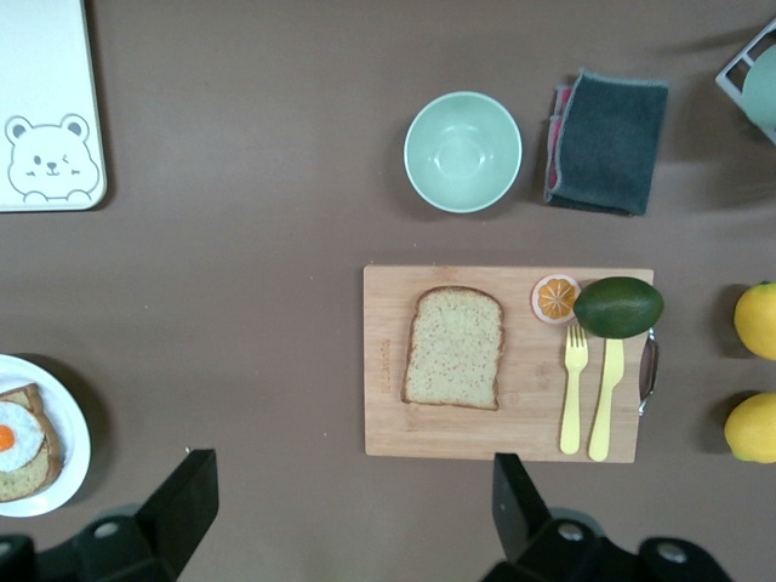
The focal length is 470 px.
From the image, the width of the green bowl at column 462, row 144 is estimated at 12 centimeters.
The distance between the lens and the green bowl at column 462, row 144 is 52 centimeters.
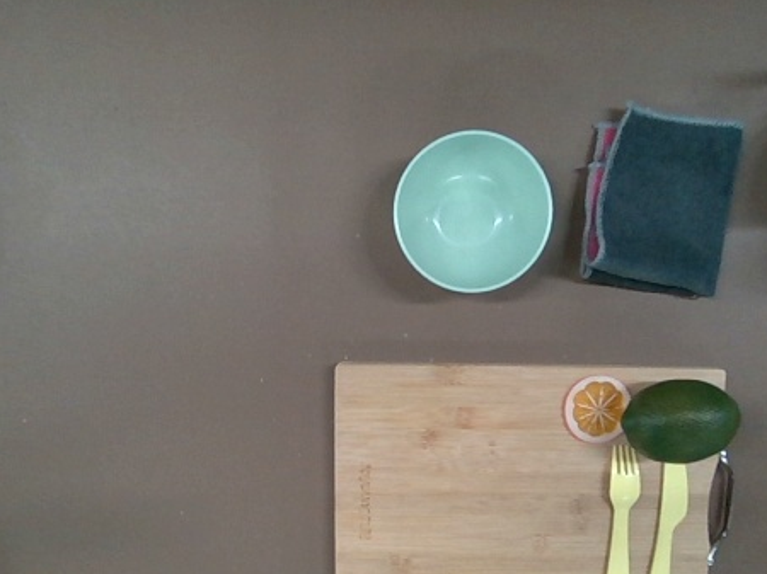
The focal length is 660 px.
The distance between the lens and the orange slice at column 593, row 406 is 55 centimeters.
